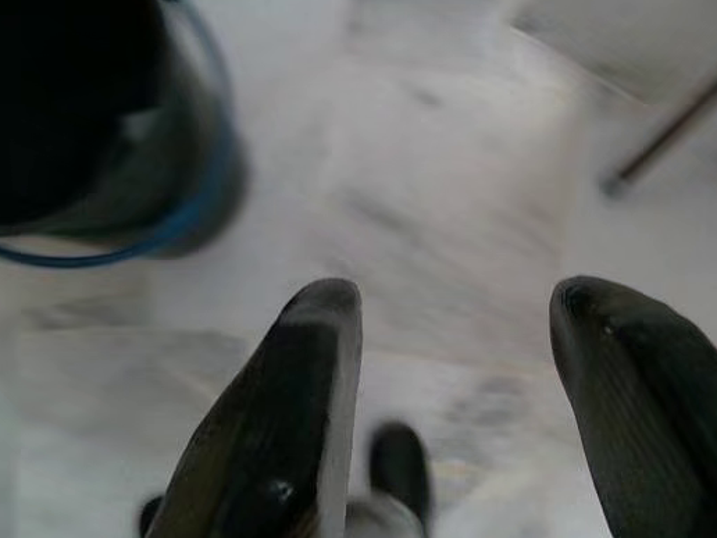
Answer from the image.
distance from point (499, 275) to point (562, 232), in millimeters?
Answer: Straight line: 101 millimetres.
distance from point (317, 256) to point (614, 395), in millimeters?
Answer: Straight line: 669 millimetres.
distance from point (644, 402) to point (432, 362), in millimeters?
Answer: Straight line: 643 millimetres.
camera to point (614, 395) distance pls
Use millimeters.
Answer: Maybe 72 millimetres.
What's the z-distance of point (432, 362) from the camera, in millimeters?
Answer: 697 millimetres.
Find the distance between point (562, 232) and the camera. Use millimeters.
Answer: 718 millimetres or so.
checking depth order, point (317, 256) or point (644, 402) nearer the camera?
Answer: Point (644, 402), by the look of it.
what is distance of point (499, 275) to the camera
Use millimeters.
Answer: Estimated at 709 millimetres.
